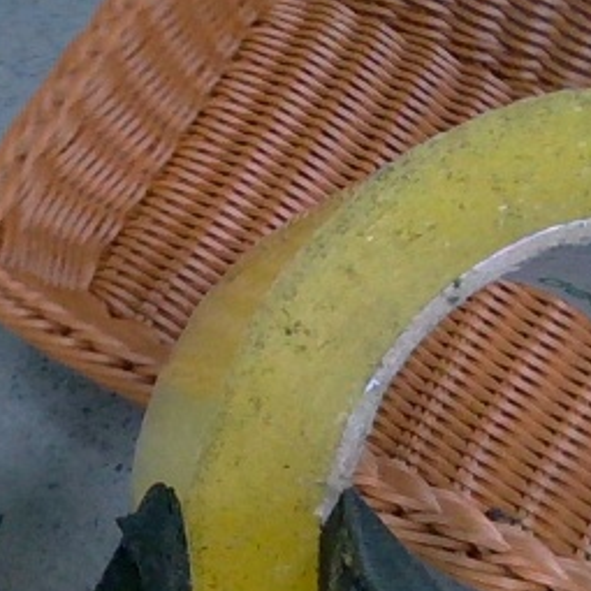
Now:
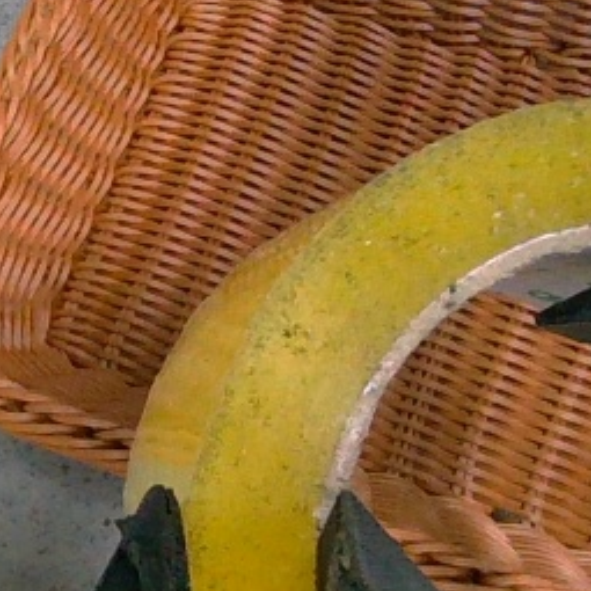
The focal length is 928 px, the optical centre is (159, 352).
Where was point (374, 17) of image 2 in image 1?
[442, 42]
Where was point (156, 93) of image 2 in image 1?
[226, 78]
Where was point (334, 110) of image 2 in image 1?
[392, 120]
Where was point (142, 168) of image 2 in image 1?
[203, 144]
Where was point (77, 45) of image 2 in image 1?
[164, 17]
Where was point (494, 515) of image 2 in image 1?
[489, 514]
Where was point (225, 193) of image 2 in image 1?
[279, 179]
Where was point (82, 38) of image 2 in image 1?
[170, 11]
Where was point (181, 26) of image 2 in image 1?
[259, 21]
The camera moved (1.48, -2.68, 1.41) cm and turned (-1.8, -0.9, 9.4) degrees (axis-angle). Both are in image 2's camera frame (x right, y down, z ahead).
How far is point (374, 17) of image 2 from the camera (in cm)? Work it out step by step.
In image 1: (442, 42)
Lens distortion: small
Corrected for the turn = (442, 42) rotated by (1.8, 0.9, -9.4) degrees = (404, -36)
Shift in y = -36 − 17 = -53 px
Pixels from centre = -36 − 352 = -388 px
Depth = (focal length × move down − pixels from centre × move ahead) / shift = (928 × (-2.68) − (-388) × 1.41) / (-53) = (-2487.04 − (-547.08)) / (-53) = -1939.96 / (-53) = 36.6 cm
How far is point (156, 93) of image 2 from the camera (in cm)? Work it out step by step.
In image 1: (226, 78)
Lens distortion: small
Corrected for the turn = (226, 78) rotated by (1.8, 0.9, -9.4) degrees = (193, 37)
Shift in y = 37 − 93 = -56 px
Pixels from centre = 37 − 352 = -315 px
Depth = (focal length × move down − pixels from centre × move ahead) / shift = (928 × (-2.68) − (-315) × 1.41) / (-56) = (-2487.04 − (-444.15)) / (-56) = -2042.89 / (-56) = 36.5 cm
